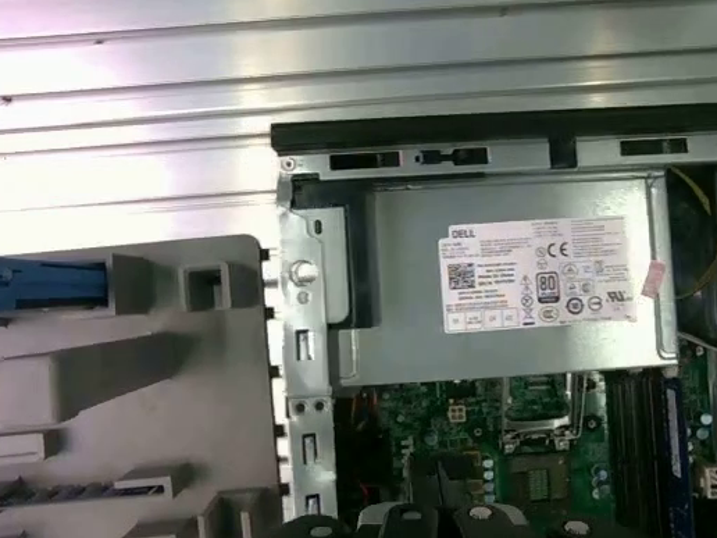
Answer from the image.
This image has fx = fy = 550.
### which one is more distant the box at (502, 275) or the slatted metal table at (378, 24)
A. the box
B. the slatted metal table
B

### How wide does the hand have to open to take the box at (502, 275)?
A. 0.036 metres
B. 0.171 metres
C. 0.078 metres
C

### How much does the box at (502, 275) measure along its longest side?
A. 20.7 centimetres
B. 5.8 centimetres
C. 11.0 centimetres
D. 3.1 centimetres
C

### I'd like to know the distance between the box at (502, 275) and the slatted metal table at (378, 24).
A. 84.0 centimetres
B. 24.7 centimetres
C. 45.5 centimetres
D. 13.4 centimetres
B

